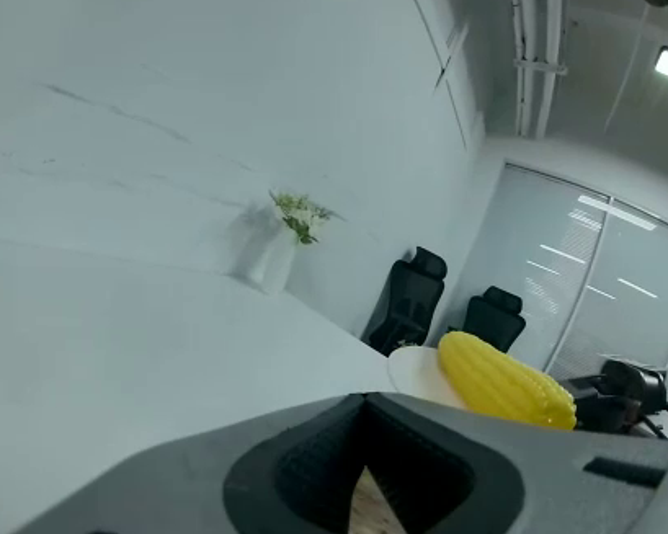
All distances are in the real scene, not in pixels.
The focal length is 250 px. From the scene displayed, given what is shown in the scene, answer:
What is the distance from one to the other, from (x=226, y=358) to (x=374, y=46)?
118.2 centimetres

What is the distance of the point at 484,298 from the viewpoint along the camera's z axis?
6.697 ft

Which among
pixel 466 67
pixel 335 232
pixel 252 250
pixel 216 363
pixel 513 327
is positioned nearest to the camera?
pixel 216 363

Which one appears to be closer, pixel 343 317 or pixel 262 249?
pixel 262 249

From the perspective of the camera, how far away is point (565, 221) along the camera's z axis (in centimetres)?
177.9

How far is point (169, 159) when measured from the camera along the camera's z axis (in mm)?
527

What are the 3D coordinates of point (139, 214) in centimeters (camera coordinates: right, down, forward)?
(-47.5, -12.9, 52.3)

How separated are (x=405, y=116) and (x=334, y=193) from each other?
24.59 inches

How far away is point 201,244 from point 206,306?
0.787ft

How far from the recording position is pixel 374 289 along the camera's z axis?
161.9 centimetres

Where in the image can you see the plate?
(414, 371)

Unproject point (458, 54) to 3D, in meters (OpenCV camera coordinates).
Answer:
(0.811, -1.478, 1.271)

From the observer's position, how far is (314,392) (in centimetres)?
37.9

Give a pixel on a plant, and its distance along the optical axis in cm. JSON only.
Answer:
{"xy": [278, 242], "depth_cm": 74.6}

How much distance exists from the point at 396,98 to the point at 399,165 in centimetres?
35.4

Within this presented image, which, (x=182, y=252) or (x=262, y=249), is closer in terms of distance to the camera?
(x=182, y=252)

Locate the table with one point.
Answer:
[79, 347]

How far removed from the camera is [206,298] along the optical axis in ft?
1.830

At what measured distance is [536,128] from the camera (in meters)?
1.861

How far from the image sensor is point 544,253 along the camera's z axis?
187.6 centimetres
